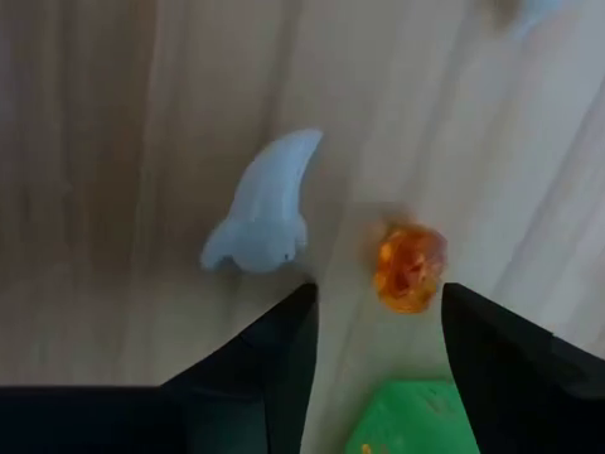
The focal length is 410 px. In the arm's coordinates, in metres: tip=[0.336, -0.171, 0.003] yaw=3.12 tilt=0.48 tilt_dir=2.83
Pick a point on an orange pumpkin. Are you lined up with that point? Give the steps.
Orange pumpkin: pixel (409, 267)
Where the gripper would land: (361, 277)
Offset right in the picture ≈ 0.011 m
Offset up in the picture ≈ 0.005 m
Picture right, in the arm's axes = (cos(yaw), sin(yaw)) = (cos(3.12), sin(3.12)) = (-1.000, 0.022)
Picture up, in the arm's axes = (-sin(yaw), cos(yaw)) = (-0.022, -1.000)
Move = offset right · picture right + offset up · picture up = 0.011 · (-1.000, 0.022) + 0.005 · (-0.022, -1.000) = (-0.011, -0.005) m
Goal = tip + move = (0.336, -0.171) + (-0.011, -0.005) = (0.325, -0.176) m
Distance to move = √((-0.011)² + (-0.005)²) = 0.012 m
Lined up (within 0.02 m)? 0.012 < 0.02, so yes
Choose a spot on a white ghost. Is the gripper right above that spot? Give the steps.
White ghost: pixel (262, 221)
Where the gripper would land: (361, 277)
Offset right in the picture ≈ -0.028 m
Offset up in the picture ≈ 0.025 m
Picture right, in the arm's axes = (cos(yaw), sin(yaw)) = (cos(3.12), sin(3.12)) = (-1.000, 0.022)
Picture up, in the arm's axes = (-sin(yaw), cos(yaw)) = (-0.022, -1.000)
Move = offset right · picture right + offset up · picture up = -0.028 · (-1.000, 0.022) + 0.025 · (-0.022, -1.000) = (0.027, -0.026) m
Goal = tip + move = (0.336, -0.171) + (0.027, -0.026) = (0.363, -0.197) m
Distance to move = √(0.027² + (-0.026)²) = 0.037 m
Lined up (within 0.02 m)? 0.037 ≥ 0.02, so no
